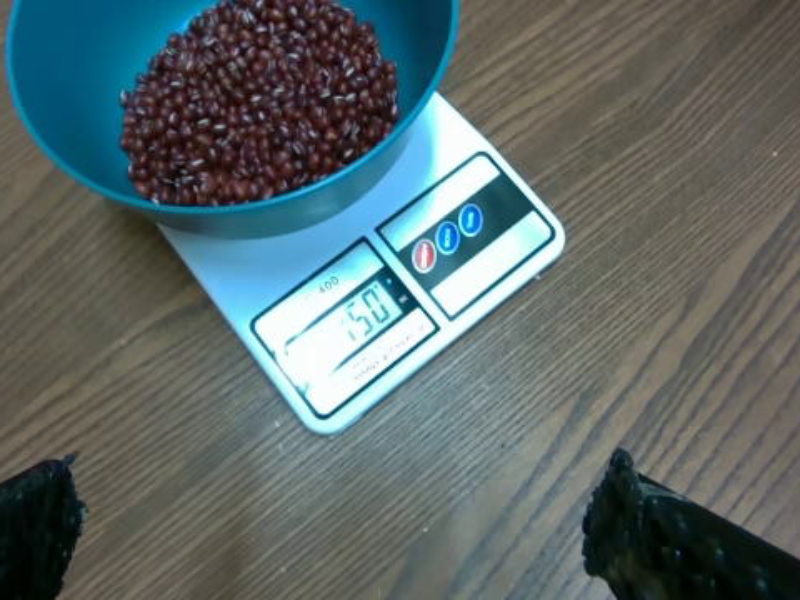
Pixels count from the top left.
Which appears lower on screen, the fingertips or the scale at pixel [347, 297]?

The fingertips.

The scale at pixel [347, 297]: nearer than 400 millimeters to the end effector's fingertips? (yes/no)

Yes.

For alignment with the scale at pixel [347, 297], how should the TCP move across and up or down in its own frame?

Right: 0.002 meters, then down: 0.035 meters.

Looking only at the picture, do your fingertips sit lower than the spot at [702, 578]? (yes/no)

No.

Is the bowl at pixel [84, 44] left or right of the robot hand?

Left.

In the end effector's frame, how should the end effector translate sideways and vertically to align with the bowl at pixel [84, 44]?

Left: 0.112 meters, then up: 0.070 meters.

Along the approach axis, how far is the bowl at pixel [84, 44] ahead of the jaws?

0.187 meters.

